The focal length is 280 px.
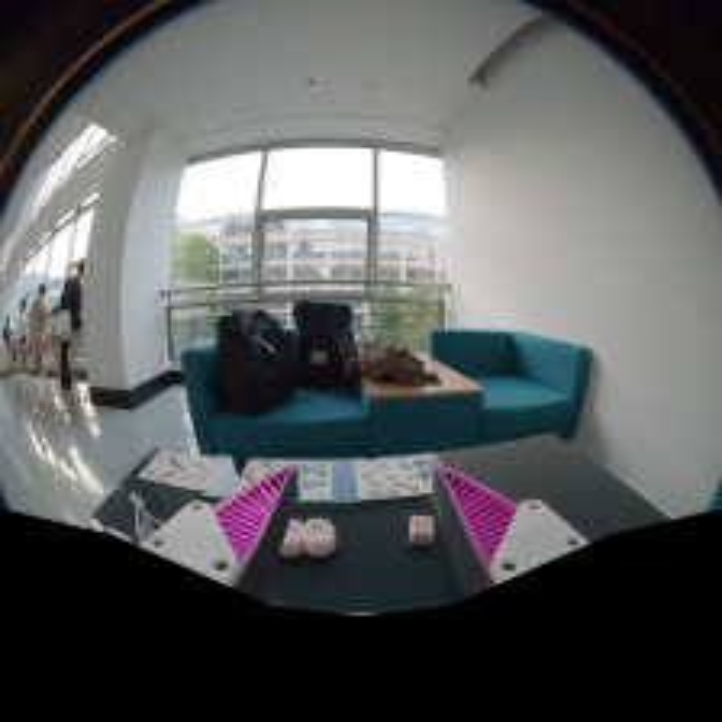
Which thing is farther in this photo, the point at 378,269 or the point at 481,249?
the point at 378,269

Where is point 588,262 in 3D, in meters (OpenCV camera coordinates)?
(1.168, -0.502, 1.019)

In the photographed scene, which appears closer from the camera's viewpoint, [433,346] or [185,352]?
[185,352]

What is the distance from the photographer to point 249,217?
279.0cm

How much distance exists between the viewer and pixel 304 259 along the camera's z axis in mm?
2971

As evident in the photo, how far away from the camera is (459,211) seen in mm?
2505

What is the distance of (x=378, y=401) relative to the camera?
0.979 m

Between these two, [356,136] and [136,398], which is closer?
[136,398]

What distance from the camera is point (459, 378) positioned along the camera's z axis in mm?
1171

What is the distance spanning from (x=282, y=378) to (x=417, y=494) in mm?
759

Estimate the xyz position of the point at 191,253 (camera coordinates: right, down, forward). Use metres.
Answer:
(-2.071, -1.306, 2.796)

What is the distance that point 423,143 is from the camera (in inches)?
102.12

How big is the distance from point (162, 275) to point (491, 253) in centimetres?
345.4

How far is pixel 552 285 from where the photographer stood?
53.27 inches

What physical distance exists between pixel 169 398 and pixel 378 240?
281.9cm

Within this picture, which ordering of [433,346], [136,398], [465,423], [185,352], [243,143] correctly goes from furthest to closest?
[243,143]
[136,398]
[433,346]
[465,423]
[185,352]

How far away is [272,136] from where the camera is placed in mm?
2430

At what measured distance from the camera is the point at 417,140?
2557 mm

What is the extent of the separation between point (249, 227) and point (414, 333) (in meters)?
2.270

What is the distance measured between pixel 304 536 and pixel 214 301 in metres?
3.110

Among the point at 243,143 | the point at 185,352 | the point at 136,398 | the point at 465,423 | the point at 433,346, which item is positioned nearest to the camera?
the point at 185,352

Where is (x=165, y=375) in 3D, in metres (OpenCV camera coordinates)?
(-2.273, 0.178, 2.693)

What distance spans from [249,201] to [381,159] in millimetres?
1646
